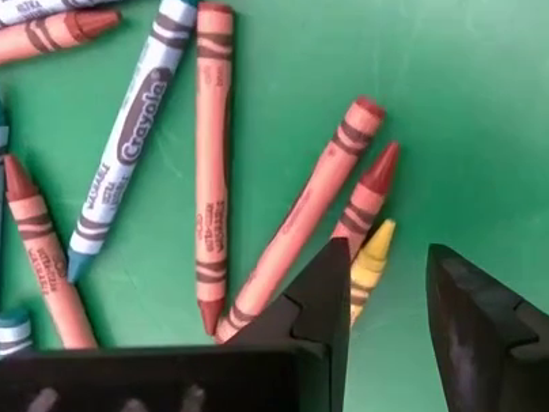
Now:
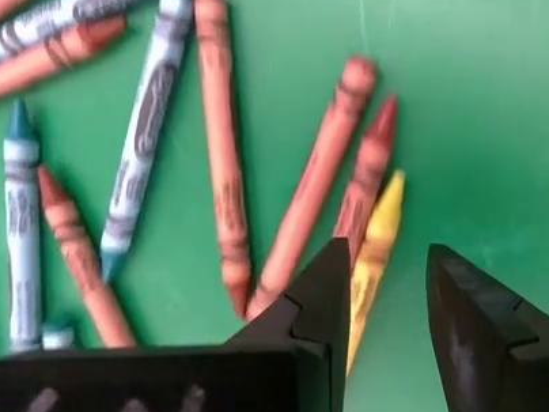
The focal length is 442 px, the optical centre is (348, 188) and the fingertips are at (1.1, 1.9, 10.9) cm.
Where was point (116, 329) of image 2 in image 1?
[77, 330]
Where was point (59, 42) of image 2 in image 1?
[42, 27]
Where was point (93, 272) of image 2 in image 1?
[57, 270]
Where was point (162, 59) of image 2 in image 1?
[157, 66]
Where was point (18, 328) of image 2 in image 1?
out of view
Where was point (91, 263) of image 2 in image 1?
[57, 261]
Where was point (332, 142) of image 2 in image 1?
[327, 180]
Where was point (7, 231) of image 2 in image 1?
out of view
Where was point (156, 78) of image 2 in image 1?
[149, 84]
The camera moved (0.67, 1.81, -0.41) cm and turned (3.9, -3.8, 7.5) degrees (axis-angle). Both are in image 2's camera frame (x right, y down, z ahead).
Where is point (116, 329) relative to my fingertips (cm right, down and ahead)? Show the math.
Same point in image 1: (77, 330)
Lens distortion: small
Corrected for the turn = (77, 330) rotated by (-3.9, 3.8, -7.5) degrees = (131, 390)
Parallax in y = 390 - 329 = 61 px
Pixels from centre = 390 - 188 = 202 px
Depth = (focal length * move down - pixels from centre * move ahead) / parallax = (442 * 1.81 - 202 * (-0.41)) / 61 = (800.02 - (-82.82)) / 61 = 882.84 / 61 = 14.5 cm
Right of the camera = (x - centre x) * depth / focal length = (116 - 348) * 14.5 / 442 = -7.6 cm
Down from the camera = (y - centre y) * depth / focal length = (329 - 188) * 14.5 / 442 = 4.6 cm
Offset = (right, down, depth) - fingertips = (-7.6, 4.6, 14.5) - (1.1, 1.9, 10.9) = (-8.7, 2.7, 3.6) cm
Would the fingertips close on that exact spot? no
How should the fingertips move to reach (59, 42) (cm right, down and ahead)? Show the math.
Same point in image 1: (42, 27)
Lens distortion: small
Corrected for the turn = (42, 27) rotated by (-3.9, 3.8, -7.5) degrees = (73, 103)
Parallax in y = 103 - 42 = 61 px
Pixels from centre = 103 - 188 = -85 px
Depth = (focal length * move down - pixels from centre * move ahead) / parallax = (442 * 1.81 - (-85) * (-0.41)) / 61 = (800.02 - 34.85) / 61 = 765.17 / 61 = 12.5 cm
Right of the camera = (x - centre x) * depth / focal length = (59 - 348) * 12.5 / 442 = -8.2 cm
Down from the camera = (y - centre y) * depth / focal length = (42 - 188) * 12.5 / 442 = -4.1 cm
Offset = (right, down, depth) - fingertips = (-8.2, -4.1, 12.5) - (1.1, 1.9, 10.9) = (-9.3, -6.0, 1.6) cm
Would the fingertips close on that exact spot? no
